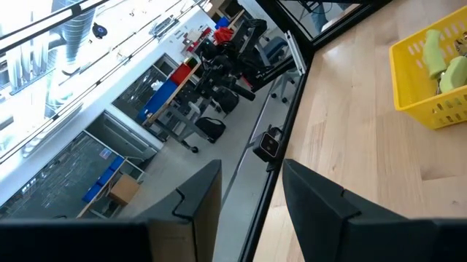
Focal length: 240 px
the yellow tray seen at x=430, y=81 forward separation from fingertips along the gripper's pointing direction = 22 cm
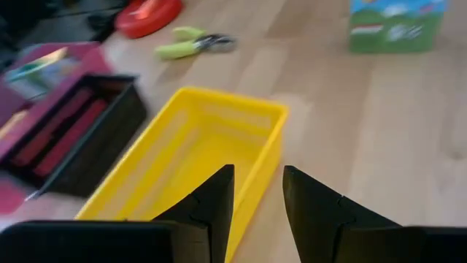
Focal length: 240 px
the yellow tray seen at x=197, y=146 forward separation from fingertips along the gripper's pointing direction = 14 cm
